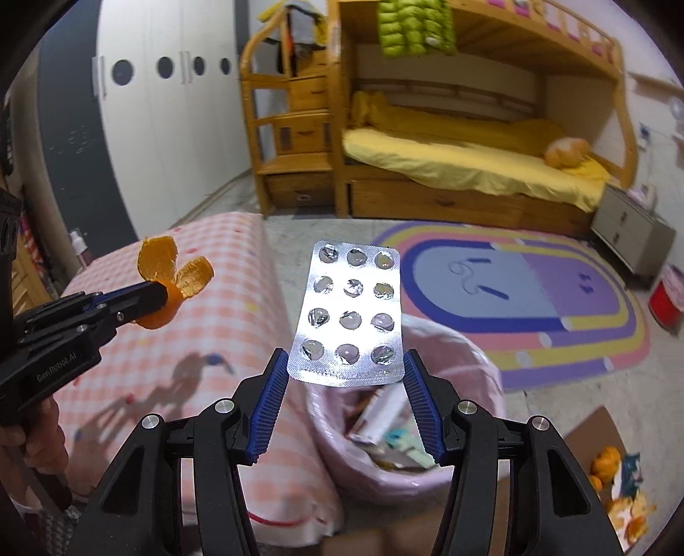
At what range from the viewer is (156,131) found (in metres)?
1.024

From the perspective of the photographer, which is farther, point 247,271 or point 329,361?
point 247,271

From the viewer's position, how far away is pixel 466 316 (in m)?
0.779

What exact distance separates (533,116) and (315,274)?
10.019 feet

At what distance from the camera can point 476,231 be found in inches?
46.56

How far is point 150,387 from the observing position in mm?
174

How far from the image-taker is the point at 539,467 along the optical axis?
4.4cm

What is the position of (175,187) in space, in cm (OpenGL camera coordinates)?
(-107.9, 65.2, -132.2)

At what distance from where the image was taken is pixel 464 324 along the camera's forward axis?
75.4 cm

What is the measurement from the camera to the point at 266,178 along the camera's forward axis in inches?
51.83

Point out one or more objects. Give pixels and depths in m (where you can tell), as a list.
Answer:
- cardboard box [599, 428]
- silver blister pack [351, 314]: 0.149 m
- peel [174, 277]: 0.157 m
- rainbow rug [535, 300]: 0.805 m
- open pink trash bag [453, 355]: 0.406 m

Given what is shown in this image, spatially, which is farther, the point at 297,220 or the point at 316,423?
the point at 297,220

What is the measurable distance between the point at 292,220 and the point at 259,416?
4.479 ft

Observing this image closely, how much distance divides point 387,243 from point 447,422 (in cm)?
109.1

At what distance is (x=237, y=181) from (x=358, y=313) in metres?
2.354

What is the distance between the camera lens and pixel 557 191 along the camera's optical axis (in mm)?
988

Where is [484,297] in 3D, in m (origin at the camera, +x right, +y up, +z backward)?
(0.491, -0.021, -0.839)
